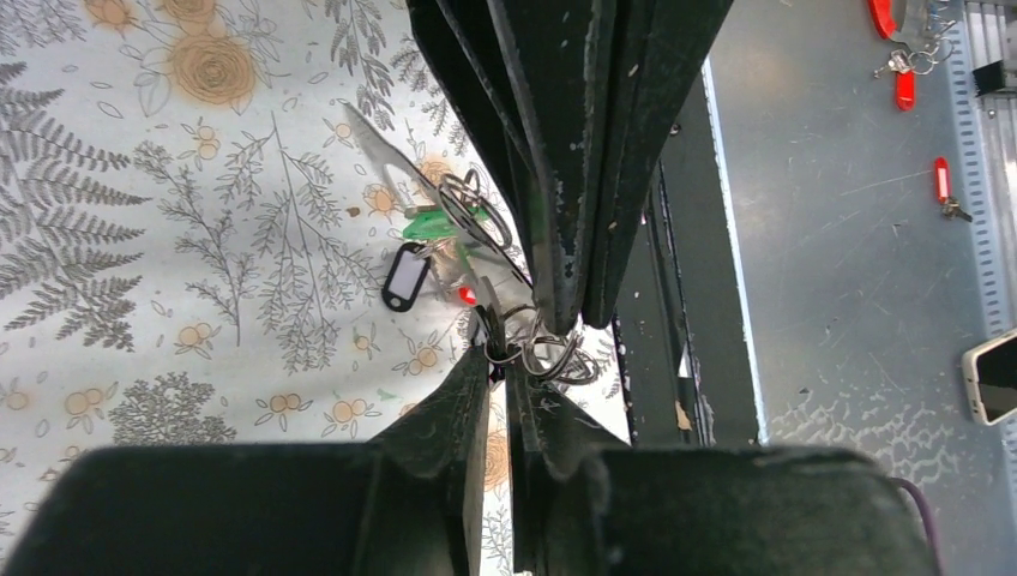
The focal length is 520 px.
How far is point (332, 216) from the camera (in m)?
0.32
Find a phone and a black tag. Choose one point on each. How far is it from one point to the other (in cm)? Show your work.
Phone: pixel (993, 375), depth ≈ 53.8 cm
Black tag: pixel (405, 277), depth ≈ 33.0 cm
Offset in the image plane ≈ 58.3 cm
Depth offset = 53.8 - 33.0 = 20.8 cm
Distance = sqrt(offset in the image plane^2 + depth offset^2) = sqrt(58.3^2 + 20.8^2) = 61.9 cm
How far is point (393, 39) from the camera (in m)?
0.34
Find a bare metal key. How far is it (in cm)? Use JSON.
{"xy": [401, 161], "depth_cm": 33.3}
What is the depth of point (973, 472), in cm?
53.7
